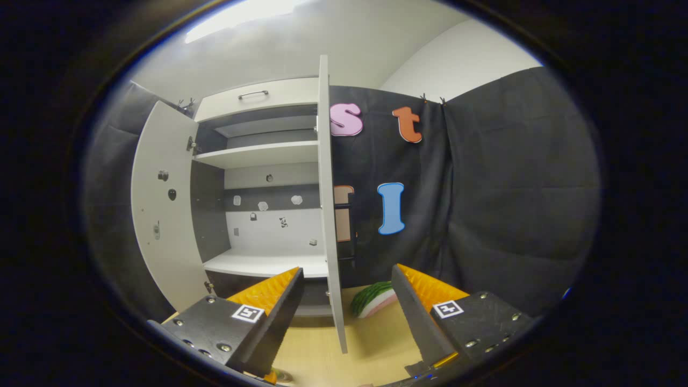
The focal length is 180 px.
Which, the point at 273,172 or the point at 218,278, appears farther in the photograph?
the point at 273,172

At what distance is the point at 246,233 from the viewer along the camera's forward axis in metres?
0.73

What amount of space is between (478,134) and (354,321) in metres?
1.28

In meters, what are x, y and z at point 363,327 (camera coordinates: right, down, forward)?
(0.080, 0.646, 0.549)

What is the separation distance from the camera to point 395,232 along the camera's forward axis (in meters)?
0.91

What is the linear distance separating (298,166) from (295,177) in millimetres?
61

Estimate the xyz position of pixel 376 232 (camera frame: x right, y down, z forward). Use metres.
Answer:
(0.171, 0.213, 0.897)

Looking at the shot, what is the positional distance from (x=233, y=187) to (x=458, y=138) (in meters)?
1.31

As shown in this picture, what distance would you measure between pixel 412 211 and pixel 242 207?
0.90m

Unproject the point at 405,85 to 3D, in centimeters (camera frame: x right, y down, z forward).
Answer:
(63.4, -134.2, 137.2)

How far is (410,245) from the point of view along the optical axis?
3.063ft

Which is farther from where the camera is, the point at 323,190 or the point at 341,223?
the point at 341,223

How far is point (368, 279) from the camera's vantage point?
0.92m

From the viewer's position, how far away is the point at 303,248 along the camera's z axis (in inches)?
30.57

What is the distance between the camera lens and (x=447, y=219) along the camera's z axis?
939 mm

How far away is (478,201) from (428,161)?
0.40 meters

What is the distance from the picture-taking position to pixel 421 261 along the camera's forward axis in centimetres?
95.5

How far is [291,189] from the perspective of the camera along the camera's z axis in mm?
763

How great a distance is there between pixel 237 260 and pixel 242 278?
143 millimetres

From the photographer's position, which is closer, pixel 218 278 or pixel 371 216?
pixel 218 278

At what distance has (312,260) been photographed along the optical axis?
0.62 m

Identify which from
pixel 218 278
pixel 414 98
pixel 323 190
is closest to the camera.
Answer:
pixel 323 190

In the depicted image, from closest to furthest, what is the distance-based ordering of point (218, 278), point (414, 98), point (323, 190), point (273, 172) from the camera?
1. point (323, 190)
2. point (218, 278)
3. point (273, 172)
4. point (414, 98)
